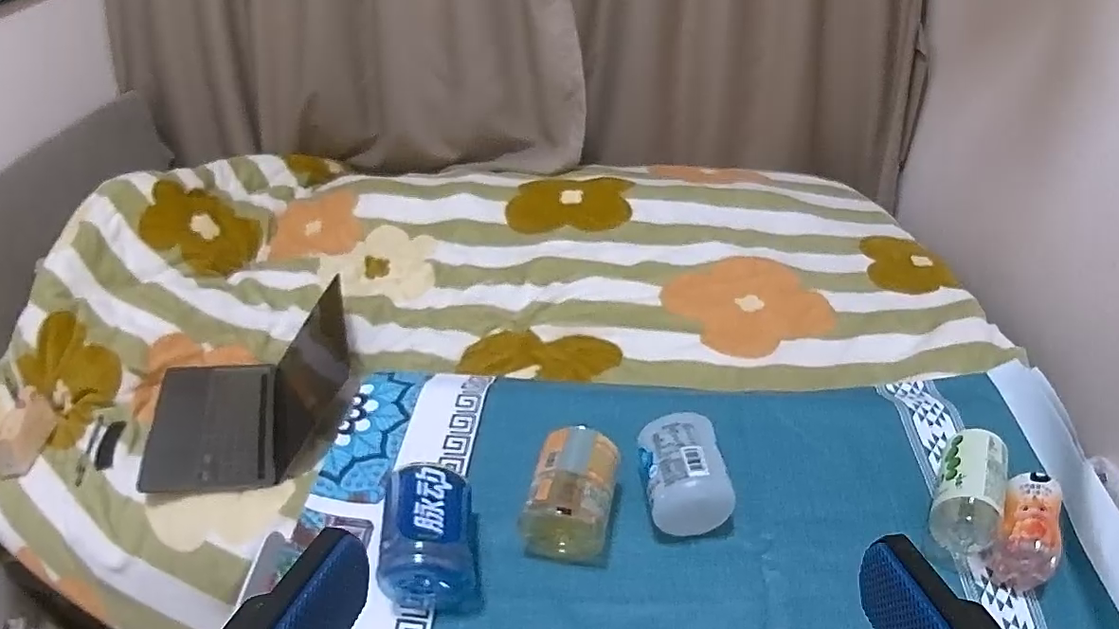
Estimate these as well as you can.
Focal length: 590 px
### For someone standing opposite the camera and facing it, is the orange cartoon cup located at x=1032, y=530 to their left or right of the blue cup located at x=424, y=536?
left

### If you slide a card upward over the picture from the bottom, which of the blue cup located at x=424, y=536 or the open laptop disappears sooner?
the blue cup

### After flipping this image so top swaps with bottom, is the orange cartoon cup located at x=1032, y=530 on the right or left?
right

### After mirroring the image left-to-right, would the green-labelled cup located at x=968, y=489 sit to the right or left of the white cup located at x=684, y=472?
left

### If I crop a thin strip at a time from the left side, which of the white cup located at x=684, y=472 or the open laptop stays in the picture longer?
the white cup

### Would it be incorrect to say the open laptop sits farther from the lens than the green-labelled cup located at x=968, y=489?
no

